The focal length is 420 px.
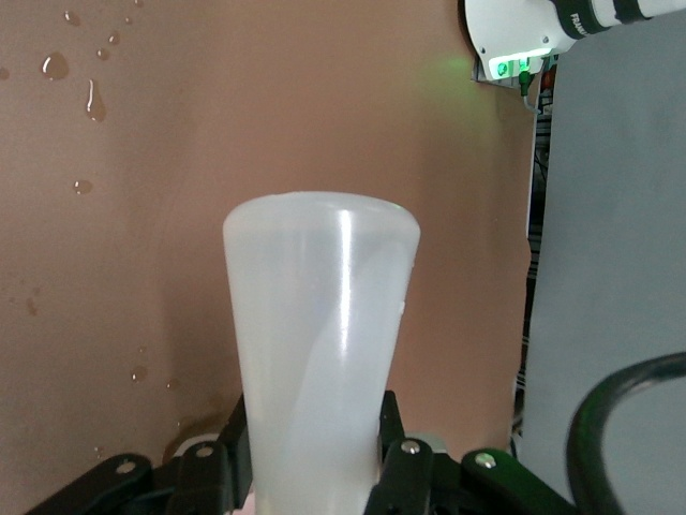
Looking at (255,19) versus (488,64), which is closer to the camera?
(255,19)

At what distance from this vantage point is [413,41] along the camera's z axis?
19.04 inches

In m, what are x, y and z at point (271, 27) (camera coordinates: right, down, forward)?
(-0.065, -0.205, 0.364)

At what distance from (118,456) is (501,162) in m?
0.66

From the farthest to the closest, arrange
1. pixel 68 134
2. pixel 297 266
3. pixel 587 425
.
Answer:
pixel 68 134 → pixel 587 425 → pixel 297 266

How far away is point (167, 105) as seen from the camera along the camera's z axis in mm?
318

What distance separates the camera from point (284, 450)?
5.10 inches

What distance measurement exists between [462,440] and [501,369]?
151mm

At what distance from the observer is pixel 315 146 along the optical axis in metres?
0.41

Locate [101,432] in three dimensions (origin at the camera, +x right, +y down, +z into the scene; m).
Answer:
(-0.192, 0.137, 0.323)

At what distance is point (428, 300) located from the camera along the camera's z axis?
0.58 meters

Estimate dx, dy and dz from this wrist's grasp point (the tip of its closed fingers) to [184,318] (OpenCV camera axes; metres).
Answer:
(-0.128, -0.009, 0.192)

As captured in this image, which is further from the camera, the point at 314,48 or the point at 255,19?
the point at 314,48

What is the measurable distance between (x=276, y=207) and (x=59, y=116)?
9.24 inches

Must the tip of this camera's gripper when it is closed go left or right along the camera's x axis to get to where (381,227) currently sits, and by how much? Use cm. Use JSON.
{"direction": "right", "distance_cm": 2.2}

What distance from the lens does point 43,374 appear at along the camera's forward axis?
0.29 m

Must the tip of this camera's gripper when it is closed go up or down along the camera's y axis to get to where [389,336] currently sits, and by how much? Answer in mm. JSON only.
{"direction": "up", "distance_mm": 34}

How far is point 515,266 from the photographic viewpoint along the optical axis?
2.446 feet

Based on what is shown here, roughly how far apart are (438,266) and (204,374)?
1.145ft

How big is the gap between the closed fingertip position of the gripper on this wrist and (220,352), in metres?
0.24

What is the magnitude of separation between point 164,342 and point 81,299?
0.07 metres

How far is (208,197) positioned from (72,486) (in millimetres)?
278

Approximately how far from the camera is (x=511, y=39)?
515 mm

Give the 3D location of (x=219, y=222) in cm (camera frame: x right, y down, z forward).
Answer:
(-11.0, -3.2, 36.2)

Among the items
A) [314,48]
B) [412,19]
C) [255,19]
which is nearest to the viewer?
[255,19]

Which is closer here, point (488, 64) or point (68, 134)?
point (68, 134)

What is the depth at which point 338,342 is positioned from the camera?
5.08 inches
